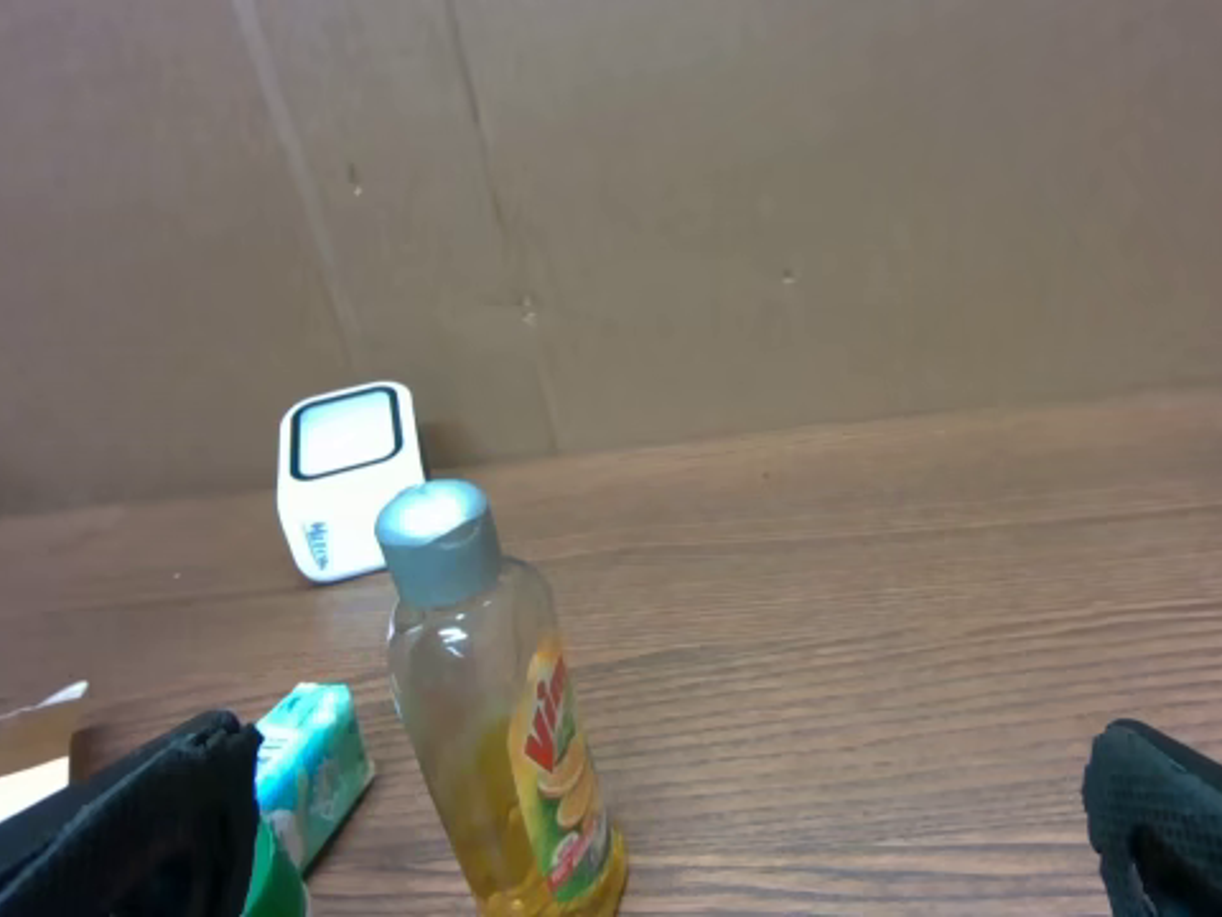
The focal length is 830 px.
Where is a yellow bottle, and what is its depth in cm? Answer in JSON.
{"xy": [477, 650], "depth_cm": 22.8}
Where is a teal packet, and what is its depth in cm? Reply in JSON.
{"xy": [311, 775], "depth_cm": 32.0}
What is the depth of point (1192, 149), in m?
0.535
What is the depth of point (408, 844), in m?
0.327
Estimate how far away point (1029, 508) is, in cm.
48.4
